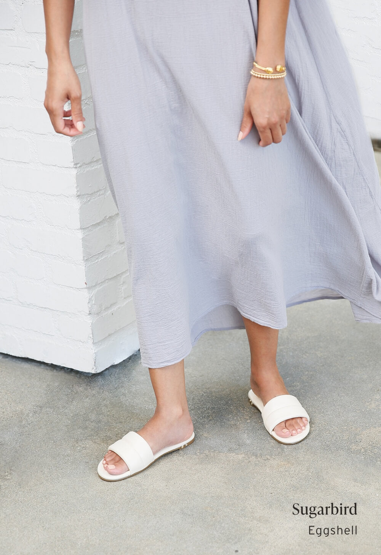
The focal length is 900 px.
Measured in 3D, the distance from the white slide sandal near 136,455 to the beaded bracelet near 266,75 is 3ft.
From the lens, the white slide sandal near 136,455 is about 6ft away.
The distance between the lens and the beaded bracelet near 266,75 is 6ft.
